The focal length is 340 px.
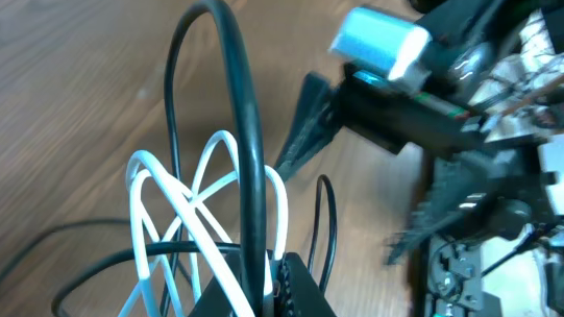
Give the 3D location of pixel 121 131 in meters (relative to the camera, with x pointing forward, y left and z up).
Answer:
(0.430, 0.210, 0.035)

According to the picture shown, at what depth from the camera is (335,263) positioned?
0.412 m

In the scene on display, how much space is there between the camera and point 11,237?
0.334 metres

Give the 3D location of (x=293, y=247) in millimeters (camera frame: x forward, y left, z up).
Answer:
(408, -13, -107)

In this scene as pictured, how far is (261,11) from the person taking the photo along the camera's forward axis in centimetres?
64.6

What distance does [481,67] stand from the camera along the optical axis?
0.215 metres

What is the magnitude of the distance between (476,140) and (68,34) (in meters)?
0.560

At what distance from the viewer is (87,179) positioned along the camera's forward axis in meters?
0.385

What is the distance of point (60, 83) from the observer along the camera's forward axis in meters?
0.446

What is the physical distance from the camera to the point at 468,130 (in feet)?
0.630

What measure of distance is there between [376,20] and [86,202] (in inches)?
14.16

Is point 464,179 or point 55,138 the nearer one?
point 464,179

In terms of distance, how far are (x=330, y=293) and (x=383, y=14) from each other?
1.056 ft

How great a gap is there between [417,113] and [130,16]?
1.727ft

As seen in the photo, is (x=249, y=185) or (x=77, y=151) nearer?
(x=249, y=185)

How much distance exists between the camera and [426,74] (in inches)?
7.32

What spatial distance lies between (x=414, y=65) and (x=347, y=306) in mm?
309

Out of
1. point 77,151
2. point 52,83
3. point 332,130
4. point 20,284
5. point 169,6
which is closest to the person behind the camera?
point 332,130

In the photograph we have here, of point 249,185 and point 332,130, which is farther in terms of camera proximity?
point 332,130

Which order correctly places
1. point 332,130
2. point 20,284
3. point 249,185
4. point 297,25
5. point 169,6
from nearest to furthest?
point 249,185 → point 332,130 → point 20,284 → point 169,6 → point 297,25

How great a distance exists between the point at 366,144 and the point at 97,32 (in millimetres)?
455

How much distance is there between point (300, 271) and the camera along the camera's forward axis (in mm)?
80

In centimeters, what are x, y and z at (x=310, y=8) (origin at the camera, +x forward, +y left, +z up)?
(69.0, -5.7, 30.6)
